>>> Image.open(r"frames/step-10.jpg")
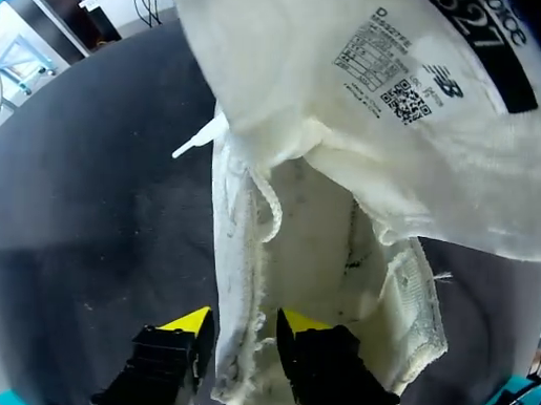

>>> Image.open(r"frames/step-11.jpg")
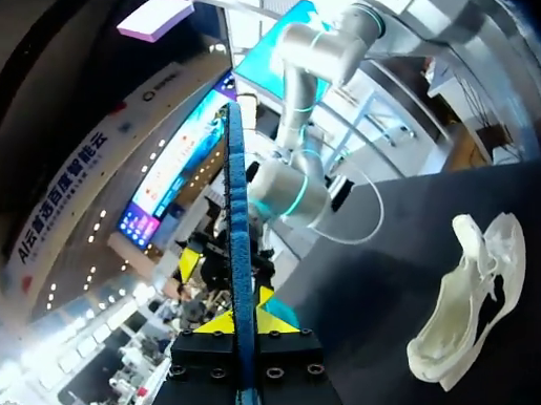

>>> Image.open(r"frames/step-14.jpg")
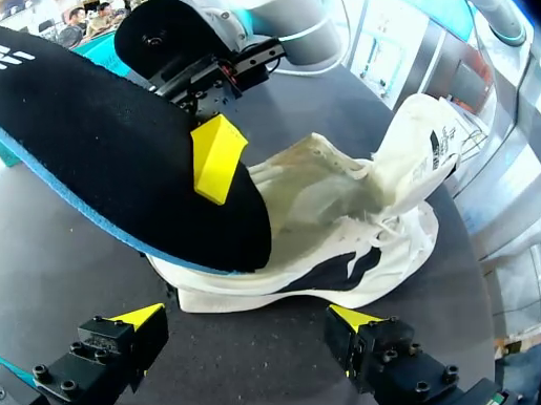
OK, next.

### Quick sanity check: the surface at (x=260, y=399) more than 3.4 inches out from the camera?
yes

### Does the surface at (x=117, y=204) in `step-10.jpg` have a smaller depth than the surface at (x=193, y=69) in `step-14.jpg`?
no

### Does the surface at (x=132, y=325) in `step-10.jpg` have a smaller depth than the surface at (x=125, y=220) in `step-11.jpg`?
yes

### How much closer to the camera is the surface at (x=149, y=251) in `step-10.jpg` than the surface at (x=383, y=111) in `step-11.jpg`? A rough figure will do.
98 inches

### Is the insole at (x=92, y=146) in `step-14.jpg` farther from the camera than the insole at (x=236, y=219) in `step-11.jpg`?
no

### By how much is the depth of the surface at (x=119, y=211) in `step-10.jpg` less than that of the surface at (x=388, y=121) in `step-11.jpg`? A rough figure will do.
107 inches

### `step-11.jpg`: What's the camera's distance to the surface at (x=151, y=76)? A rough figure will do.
163 inches

